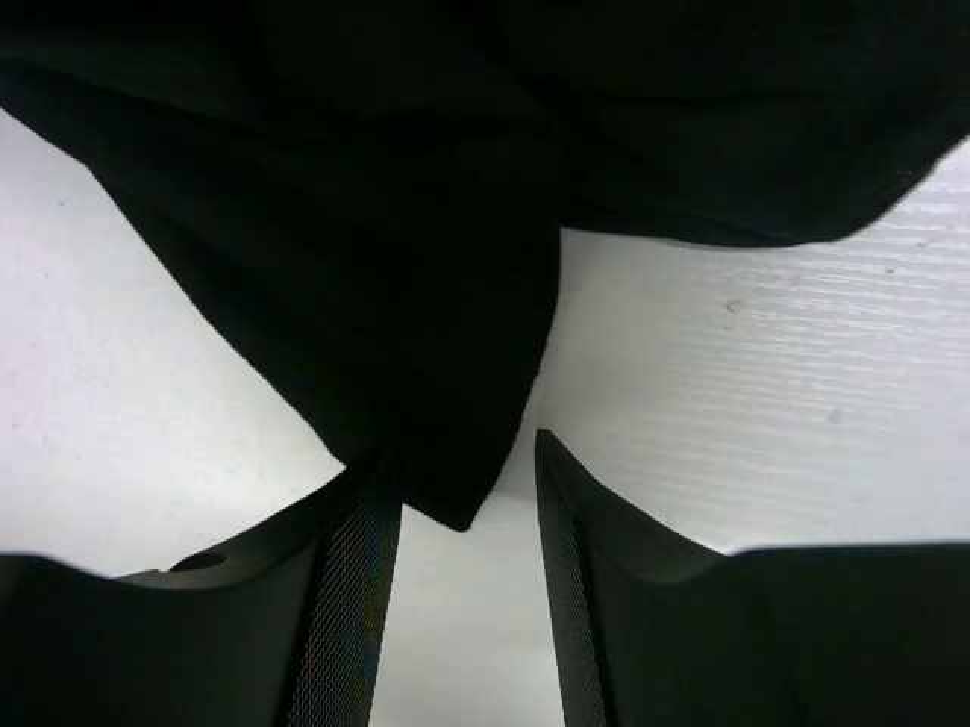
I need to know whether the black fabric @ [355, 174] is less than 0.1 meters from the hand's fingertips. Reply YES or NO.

YES

